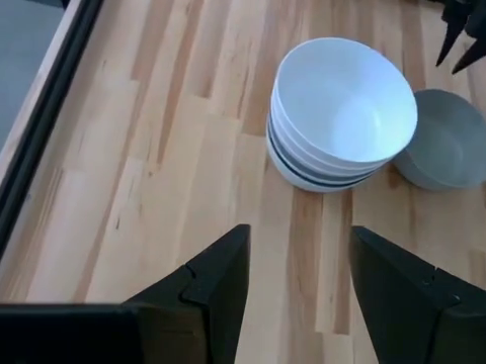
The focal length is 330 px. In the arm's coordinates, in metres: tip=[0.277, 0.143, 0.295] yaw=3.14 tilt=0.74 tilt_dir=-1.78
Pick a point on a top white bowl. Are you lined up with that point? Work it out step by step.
Top white bowl: pixel (341, 89)
Spot straight below the gripper: (237, 293)
Gap right in the picture ≈ 0.105 m
Gap up in the picture ≈ 0.222 m
Picture right, in the arm's axes = (cos(yaw), sin(yaw)) = (cos(3.14), sin(3.14)) = (-1.000, 0.002)
Picture up, in the arm's axes = (-sin(yaw), cos(yaw)) = (-0.002, -1.000)
Move = gap right × picture right + gap up × picture up = 0.105 × (-1.000, 0.002) + 0.222 × (-0.002, -1.000) = (-0.105, -0.222) m
New position = tip + move = (0.277, 0.143) + (-0.105, -0.222) = (0.172, -0.079) m
Distance to move = √((-0.105)² + (-0.222)²) = 0.246 m
Lined up (within 0.02 m)? 0.246 ≥ 0.02, so no
